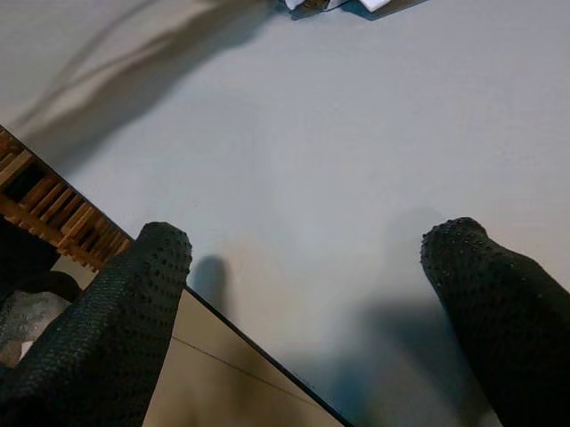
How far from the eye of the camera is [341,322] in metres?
0.097

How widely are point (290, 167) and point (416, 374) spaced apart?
0.077m

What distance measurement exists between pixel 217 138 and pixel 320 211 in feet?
0.200

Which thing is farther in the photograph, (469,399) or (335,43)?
(335,43)

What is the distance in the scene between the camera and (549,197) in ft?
0.340

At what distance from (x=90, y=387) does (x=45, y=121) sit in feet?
0.600

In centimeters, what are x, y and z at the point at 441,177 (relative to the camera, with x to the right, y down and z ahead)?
(5.1, -1.0, 11.6)

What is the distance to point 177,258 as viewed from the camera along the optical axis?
86 mm

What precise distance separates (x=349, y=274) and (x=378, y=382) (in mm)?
29

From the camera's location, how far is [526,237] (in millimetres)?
98

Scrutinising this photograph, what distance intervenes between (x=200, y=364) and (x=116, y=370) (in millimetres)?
844

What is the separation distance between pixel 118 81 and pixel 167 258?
15.7 cm

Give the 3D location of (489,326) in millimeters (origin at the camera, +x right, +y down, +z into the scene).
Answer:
(41, 23, 72)

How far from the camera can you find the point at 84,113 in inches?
7.39

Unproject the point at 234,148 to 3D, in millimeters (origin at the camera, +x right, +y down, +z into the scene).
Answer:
(-20, -25, 148)

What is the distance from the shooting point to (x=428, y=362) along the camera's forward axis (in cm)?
8.6

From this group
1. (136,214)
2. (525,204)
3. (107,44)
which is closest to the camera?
(525,204)

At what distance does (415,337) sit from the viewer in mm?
90

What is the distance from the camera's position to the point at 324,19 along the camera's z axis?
0.608 feet

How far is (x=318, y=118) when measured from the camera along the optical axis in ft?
0.473

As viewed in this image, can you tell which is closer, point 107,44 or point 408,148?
point 408,148

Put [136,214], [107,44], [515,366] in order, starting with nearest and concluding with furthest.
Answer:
[515,366], [136,214], [107,44]

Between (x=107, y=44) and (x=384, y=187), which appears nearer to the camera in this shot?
(x=384, y=187)
